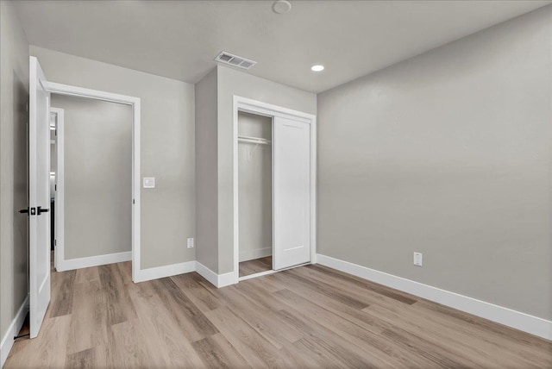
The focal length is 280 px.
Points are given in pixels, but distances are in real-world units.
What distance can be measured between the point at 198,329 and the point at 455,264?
2.32 m

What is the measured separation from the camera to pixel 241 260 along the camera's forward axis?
13.6 feet

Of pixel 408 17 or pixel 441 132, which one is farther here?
pixel 441 132

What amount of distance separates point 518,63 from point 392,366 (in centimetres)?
247

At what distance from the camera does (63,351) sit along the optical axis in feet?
6.27

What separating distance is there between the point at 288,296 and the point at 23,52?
10.8 ft

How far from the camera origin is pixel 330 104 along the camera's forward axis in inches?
151

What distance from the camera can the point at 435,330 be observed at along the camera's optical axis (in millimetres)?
2162

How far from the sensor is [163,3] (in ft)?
6.71

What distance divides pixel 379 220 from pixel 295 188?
1.18 meters

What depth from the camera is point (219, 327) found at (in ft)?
7.31

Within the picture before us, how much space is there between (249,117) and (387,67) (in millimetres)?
2044

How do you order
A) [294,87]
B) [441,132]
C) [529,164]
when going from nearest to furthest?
[529,164] → [441,132] → [294,87]

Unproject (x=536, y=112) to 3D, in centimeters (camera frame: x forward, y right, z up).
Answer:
(213, 200, 55)

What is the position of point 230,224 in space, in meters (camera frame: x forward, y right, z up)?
(3.20, -0.52, -0.46)

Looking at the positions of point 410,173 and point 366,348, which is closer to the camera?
point 366,348

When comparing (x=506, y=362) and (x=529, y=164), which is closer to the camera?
(x=506, y=362)

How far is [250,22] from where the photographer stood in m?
2.28

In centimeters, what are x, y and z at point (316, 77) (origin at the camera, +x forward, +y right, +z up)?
(340, 49, 131)

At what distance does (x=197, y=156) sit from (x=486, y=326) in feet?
11.0

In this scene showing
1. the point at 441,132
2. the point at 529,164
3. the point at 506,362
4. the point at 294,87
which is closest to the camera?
the point at 506,362

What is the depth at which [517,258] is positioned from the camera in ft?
7.25

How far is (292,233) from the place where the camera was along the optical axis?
3.82 meters
